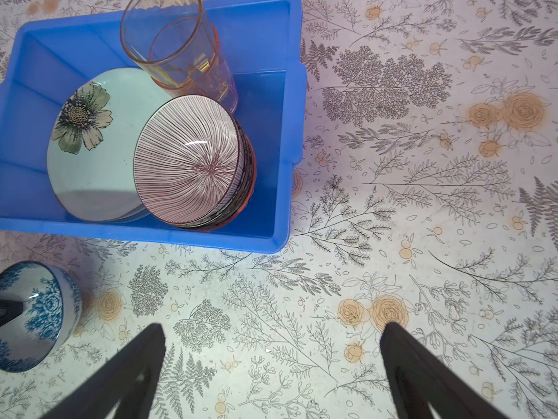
Question: fingertip offset to the pale green flower plate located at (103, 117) in gripper frame?
Answer: Left: 237 mm, up: 40 mm and forward: 292 mm

Question: Horizontal alignment with the plastic bin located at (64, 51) requires moving which way, left or right?
Answer: Left

Question: how far forward along the approach axis is the plastic bin relative to the finger tips
Answer: 321 mm

